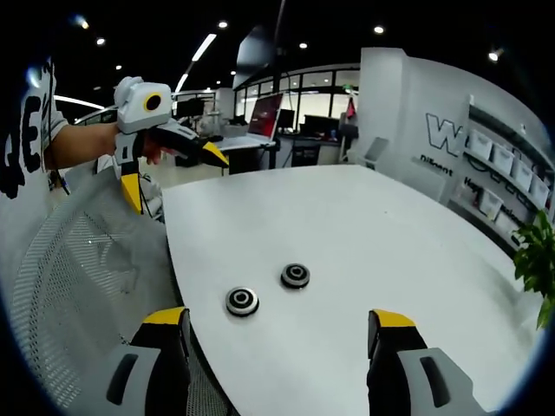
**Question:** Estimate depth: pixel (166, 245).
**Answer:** 32.4 cm.

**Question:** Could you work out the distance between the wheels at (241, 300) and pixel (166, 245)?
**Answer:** 22.0 cm.

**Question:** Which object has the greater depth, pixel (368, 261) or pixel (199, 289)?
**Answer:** Pixel (368, 261).

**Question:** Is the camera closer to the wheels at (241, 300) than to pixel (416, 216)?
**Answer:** Yes.

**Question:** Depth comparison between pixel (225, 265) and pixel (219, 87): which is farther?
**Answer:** Pixel (219, 87).

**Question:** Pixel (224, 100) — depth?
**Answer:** 414.9 cm.

